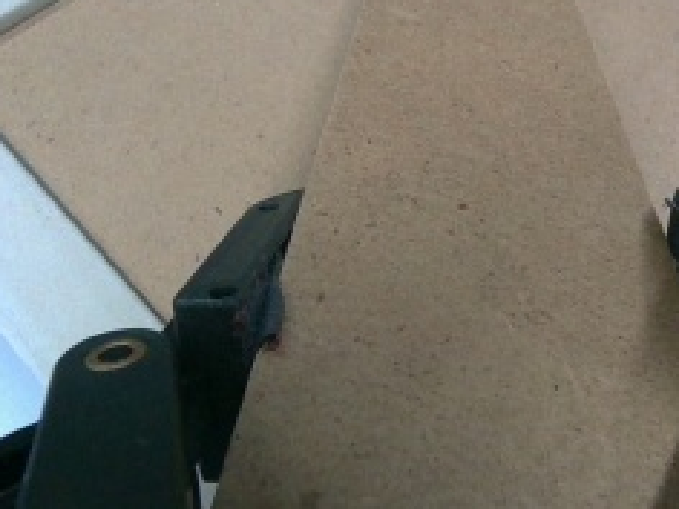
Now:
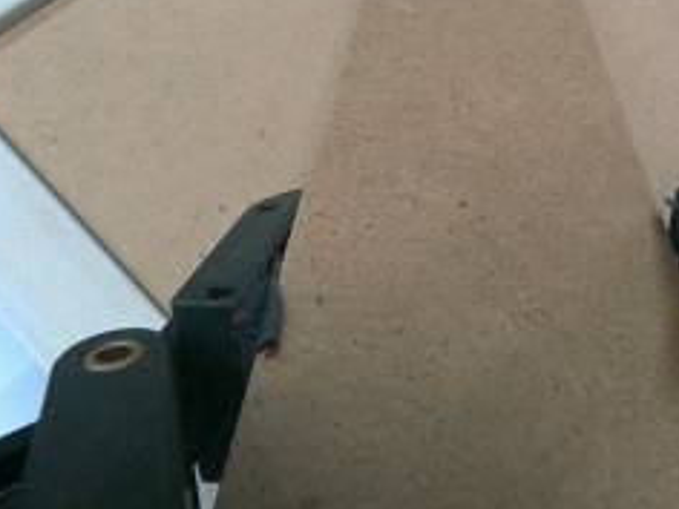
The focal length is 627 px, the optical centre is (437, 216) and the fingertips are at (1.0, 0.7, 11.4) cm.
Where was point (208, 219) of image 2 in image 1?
[203, 221]
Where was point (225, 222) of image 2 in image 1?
[223, 223]
